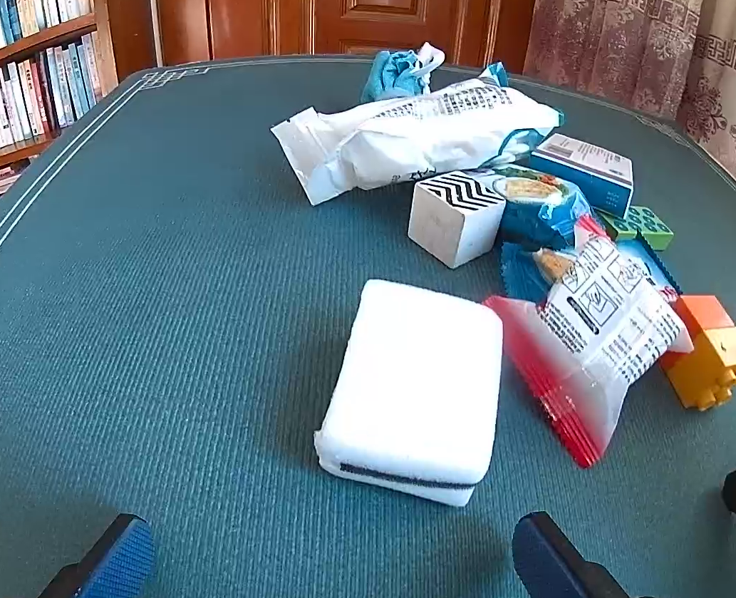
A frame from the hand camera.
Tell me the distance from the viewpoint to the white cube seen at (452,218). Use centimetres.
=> 18.1 cm
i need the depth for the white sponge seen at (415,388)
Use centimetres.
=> 11.2 cm
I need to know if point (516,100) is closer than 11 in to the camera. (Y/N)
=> Y
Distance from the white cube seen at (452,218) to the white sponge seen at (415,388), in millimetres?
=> 92 mm
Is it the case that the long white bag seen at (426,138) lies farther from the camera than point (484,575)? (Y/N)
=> Y
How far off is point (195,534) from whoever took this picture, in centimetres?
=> 10.4 cm
